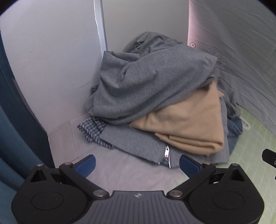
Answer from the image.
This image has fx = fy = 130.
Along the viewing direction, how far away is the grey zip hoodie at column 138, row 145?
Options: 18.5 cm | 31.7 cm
31.7 cm
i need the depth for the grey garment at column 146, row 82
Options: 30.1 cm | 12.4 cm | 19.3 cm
30.1 cm
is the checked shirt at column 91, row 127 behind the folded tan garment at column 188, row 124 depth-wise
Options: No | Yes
Yes
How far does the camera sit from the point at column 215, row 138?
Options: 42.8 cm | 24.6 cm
24.6 cm
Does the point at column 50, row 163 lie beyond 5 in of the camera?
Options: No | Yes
Yes
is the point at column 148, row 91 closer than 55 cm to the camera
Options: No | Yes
Yes
